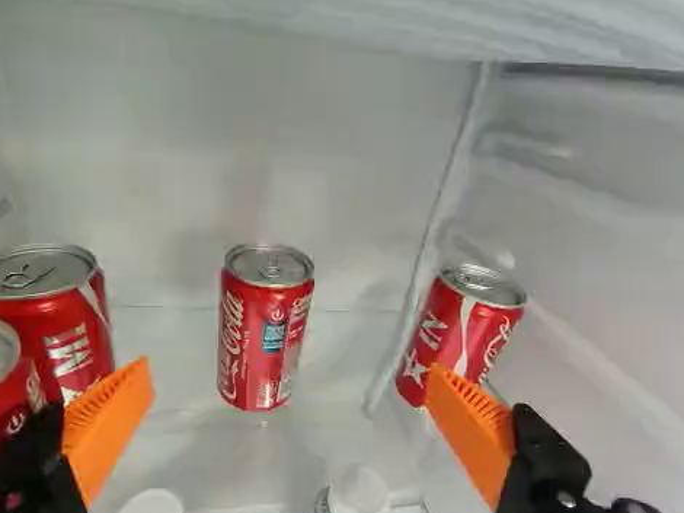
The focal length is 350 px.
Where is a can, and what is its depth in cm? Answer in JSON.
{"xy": [268, 282], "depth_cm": 19.1}
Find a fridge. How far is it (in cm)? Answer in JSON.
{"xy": [393, 104], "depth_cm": 28.3}
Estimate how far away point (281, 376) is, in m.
0.224
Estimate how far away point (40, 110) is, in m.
0.248
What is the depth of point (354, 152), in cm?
30.0
